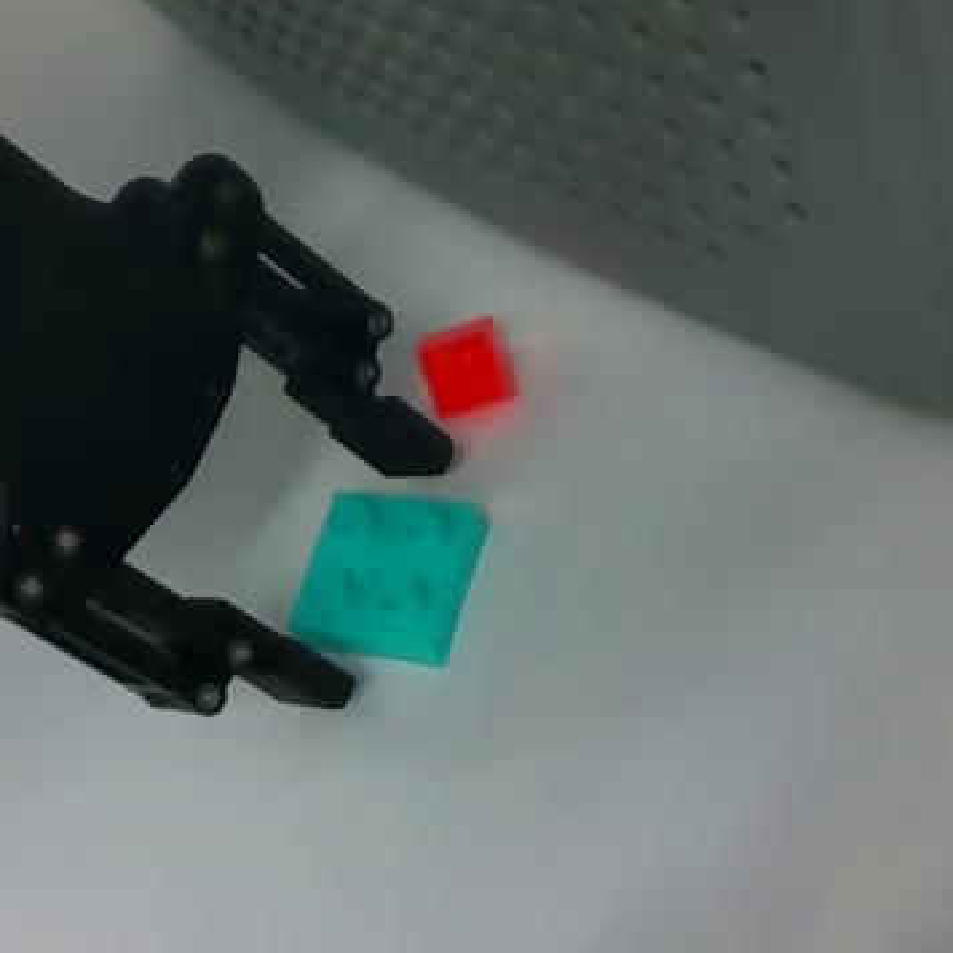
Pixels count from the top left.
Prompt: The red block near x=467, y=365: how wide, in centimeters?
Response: 1.7 centimeters

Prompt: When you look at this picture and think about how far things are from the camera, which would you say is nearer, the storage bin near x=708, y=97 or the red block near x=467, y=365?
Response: The storage bin

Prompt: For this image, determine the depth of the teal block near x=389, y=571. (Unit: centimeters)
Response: 31.1 centimeters

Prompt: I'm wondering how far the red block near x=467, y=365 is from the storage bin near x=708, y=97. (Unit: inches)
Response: 3.7 inches

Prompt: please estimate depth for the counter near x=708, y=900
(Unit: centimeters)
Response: 26.5 centimeters

